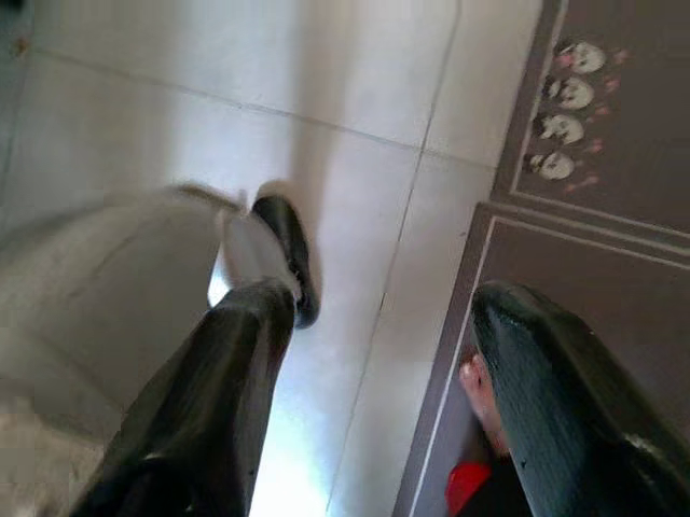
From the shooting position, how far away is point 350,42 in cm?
61.5

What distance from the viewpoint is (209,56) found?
24.42 inches

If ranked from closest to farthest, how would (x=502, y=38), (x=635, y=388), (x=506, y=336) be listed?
(x=635, y=388) < (x=506, y=336) < (x=502, y=38)

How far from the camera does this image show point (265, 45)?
616mm

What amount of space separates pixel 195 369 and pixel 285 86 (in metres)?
0.620

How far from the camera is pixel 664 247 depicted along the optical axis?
64.2 centimetres

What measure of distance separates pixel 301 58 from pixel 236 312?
61.8 centimetres

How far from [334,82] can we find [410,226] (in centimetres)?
23.9

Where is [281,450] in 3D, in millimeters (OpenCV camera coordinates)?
(-100, 319, 695)

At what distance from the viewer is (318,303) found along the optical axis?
0.663 meters

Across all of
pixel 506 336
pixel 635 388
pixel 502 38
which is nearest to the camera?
pixel 635 388

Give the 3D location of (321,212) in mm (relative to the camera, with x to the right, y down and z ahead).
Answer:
(-33, -62, 645)

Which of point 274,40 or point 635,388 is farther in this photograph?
point 274,40

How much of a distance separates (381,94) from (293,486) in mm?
637

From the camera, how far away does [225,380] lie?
63 millimetres

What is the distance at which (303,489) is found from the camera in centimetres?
70.6

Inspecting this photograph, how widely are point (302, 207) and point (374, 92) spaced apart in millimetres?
199

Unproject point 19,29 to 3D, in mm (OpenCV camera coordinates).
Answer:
(-474, -330, 628)

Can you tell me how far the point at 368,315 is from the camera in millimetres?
663

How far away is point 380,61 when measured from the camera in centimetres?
61.9

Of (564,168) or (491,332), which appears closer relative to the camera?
(491,332)

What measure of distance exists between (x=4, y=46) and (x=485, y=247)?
774mm

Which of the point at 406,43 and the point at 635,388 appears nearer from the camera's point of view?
the point at 635,388
